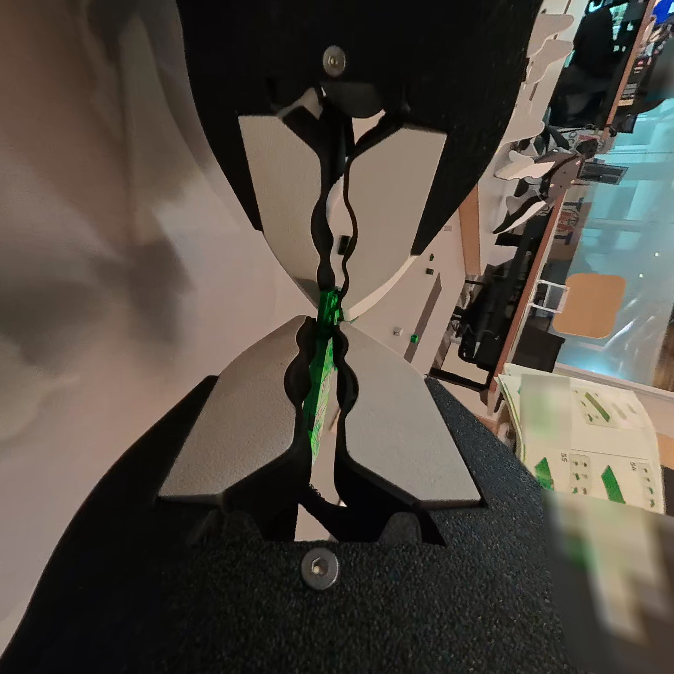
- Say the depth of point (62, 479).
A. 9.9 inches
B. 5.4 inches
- B. 5.4 inches
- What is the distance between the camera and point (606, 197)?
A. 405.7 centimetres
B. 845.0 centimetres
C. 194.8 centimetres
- A. 405.7 centimetres
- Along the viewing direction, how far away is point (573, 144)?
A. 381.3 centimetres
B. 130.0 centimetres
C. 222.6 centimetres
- A. 381.3 centimetres
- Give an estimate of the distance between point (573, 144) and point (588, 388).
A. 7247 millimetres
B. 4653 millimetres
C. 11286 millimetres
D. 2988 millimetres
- B. 4653 millimetres
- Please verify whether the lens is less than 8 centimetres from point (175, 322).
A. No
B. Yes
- A. No
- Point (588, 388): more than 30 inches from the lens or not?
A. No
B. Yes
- A. No
